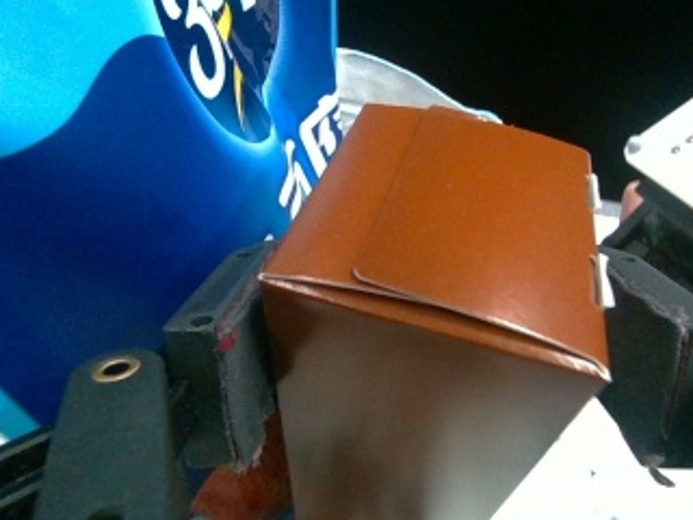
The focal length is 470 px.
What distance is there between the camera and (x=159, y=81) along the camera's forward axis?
81 mm

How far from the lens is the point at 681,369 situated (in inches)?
2.63

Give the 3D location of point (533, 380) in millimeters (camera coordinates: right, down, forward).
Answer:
(26, 17, 63)

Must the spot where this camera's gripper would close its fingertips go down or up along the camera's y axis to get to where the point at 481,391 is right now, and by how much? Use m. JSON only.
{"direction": "down", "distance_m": 0.017}

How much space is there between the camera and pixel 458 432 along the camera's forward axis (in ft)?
0.249

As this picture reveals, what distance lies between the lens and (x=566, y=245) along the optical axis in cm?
7.3

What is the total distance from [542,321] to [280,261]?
0.125 ft

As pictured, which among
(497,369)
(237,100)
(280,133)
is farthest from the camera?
(280,133)

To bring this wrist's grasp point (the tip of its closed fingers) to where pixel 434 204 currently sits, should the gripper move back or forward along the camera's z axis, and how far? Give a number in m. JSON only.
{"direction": "back", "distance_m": 0.033}

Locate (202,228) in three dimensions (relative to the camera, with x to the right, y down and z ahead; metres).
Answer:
(-0.028, -0.006, 0.096)

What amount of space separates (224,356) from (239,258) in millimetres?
33

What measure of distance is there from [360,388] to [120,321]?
0.041 m

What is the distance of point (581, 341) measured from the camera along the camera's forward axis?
0.201 ft

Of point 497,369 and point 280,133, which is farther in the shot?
point 280,133

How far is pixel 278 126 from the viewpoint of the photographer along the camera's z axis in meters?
0.133

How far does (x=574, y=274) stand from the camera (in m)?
0.069

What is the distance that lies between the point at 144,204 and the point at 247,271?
0.020 m

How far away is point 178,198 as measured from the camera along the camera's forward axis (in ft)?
0.291

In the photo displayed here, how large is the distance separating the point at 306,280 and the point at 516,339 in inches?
1.18

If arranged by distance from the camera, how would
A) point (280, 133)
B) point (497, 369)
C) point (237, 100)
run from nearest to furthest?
point (497, 369) < point (237, 100) < point (280, 133)

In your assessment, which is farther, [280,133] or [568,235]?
[280,133]

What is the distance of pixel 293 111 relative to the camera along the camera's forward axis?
14.5cm

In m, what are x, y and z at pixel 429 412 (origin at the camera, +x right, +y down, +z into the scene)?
(0.013, 0.025, 0.075)

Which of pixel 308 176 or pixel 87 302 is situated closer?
pixel 87 302

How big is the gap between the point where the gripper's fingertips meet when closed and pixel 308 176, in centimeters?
5.9

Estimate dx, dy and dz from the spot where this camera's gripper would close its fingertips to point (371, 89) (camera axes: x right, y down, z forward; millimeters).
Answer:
(-7, -86, 121)

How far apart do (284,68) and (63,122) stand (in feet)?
0.275
